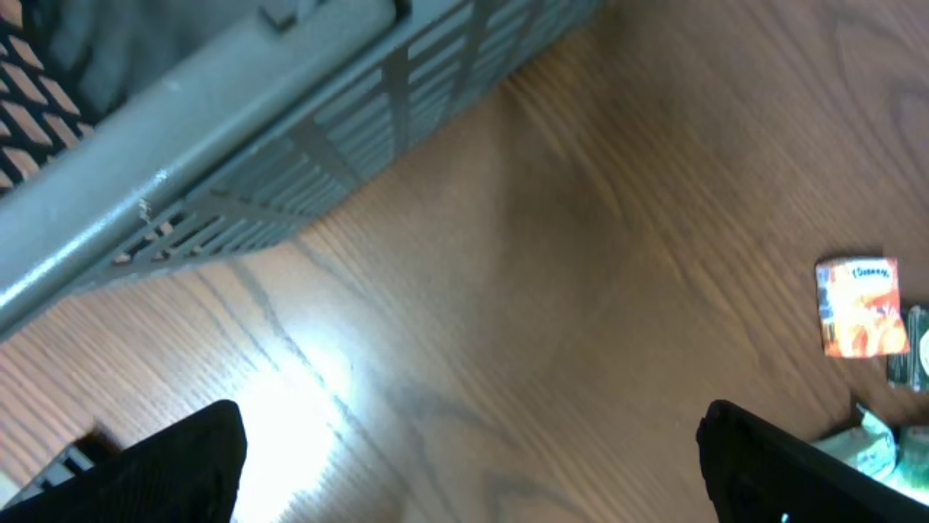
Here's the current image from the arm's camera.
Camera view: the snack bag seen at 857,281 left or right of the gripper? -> right
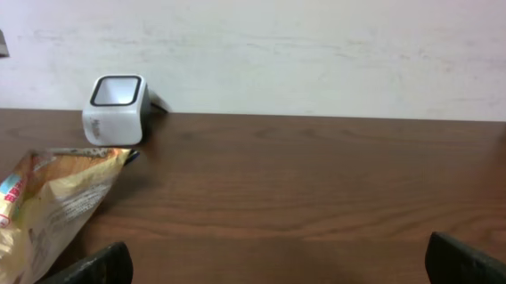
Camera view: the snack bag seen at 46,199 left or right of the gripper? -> left
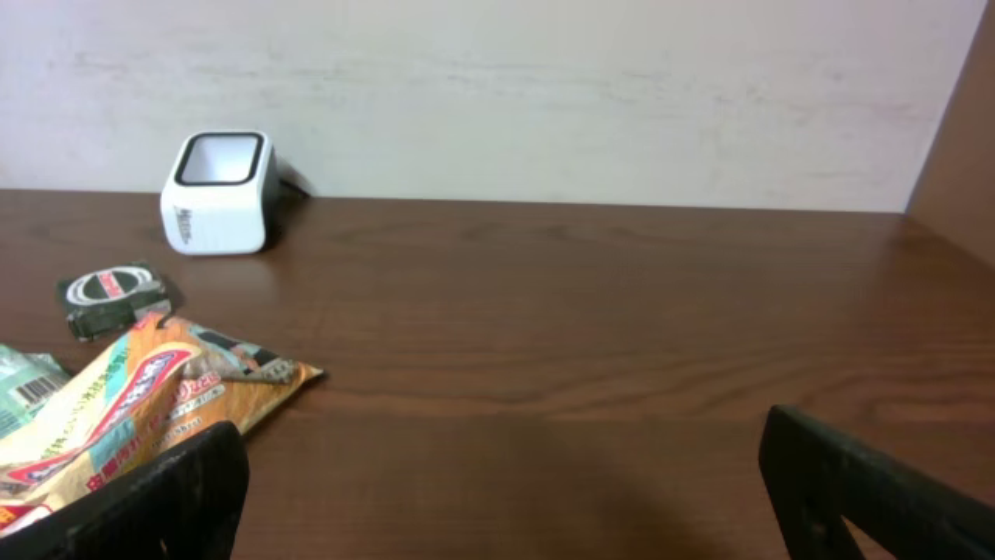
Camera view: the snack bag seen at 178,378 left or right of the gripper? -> left
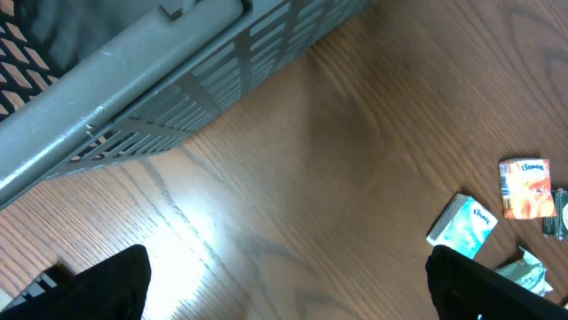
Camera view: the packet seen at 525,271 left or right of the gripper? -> right
